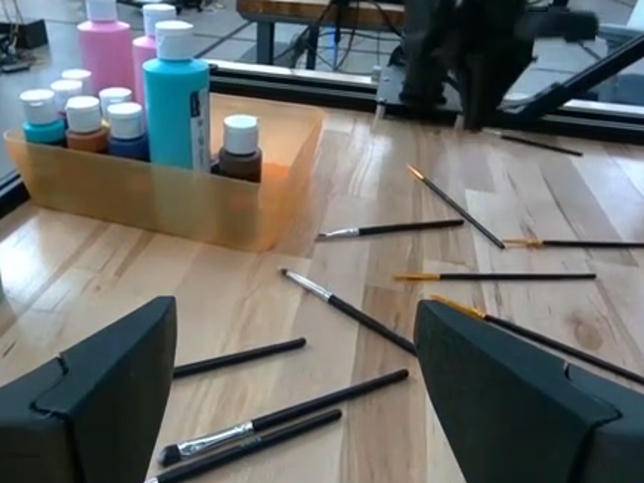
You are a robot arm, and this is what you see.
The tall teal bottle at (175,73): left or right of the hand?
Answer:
Left
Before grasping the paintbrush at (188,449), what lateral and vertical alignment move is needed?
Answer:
4.5cm left / 12.6cm down
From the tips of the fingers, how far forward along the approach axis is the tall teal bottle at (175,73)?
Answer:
26.1cm
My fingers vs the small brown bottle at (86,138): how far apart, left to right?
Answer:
14.8cm left
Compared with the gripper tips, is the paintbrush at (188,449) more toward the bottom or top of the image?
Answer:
Bottom
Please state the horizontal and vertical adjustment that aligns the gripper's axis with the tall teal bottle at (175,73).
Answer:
6.8cm left / 5.5cm up
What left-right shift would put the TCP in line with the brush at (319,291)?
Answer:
3.6cm right
